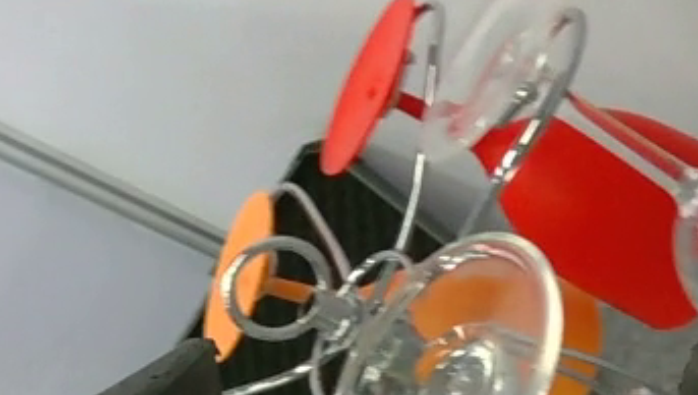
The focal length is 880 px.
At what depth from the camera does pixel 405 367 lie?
0.700ft

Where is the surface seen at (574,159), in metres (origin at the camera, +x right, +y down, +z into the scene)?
(0.090, -0.015, 0.342)

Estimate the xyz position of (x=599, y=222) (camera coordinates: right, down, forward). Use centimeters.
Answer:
(10.1, 1.0, 34.4)

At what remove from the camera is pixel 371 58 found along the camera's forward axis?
35.4 cm

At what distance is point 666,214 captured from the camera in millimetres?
345

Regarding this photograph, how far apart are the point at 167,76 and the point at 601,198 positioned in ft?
1.850

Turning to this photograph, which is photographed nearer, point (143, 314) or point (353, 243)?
point (353, 243)

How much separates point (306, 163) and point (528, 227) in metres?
0.480

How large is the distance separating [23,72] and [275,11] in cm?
32.8

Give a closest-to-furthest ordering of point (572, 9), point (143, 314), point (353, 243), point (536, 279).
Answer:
point (536, 279), point (572, 9), point (353, 243), point (143, 314)

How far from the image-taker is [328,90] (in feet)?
2.506

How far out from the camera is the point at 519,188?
35.0cm

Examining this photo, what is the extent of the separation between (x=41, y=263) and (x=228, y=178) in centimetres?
23.8

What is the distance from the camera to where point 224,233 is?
43.19 inches

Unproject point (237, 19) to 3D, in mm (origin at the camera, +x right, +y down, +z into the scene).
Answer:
(-85, -139, 720)

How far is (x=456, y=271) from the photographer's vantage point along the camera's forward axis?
0.208 meters

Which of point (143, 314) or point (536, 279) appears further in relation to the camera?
point (143, 314)

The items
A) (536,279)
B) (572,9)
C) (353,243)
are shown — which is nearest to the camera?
(536,279)

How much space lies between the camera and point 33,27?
82.8 cm

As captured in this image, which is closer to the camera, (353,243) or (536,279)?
(536,279)

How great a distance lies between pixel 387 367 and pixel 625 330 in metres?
0.496

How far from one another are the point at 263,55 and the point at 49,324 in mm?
445

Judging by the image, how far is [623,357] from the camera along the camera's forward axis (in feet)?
2.142
